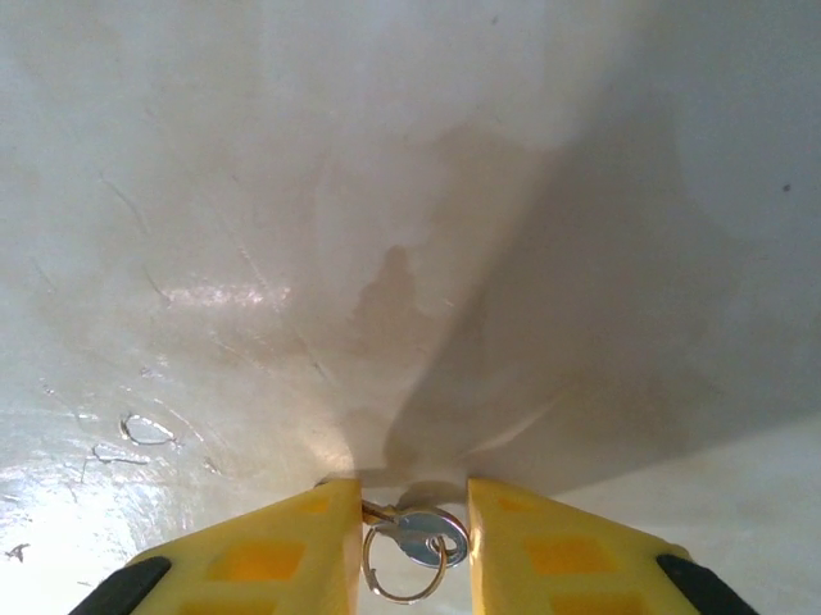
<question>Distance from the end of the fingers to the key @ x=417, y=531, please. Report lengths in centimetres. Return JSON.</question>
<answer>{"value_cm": 0.5}</answer>
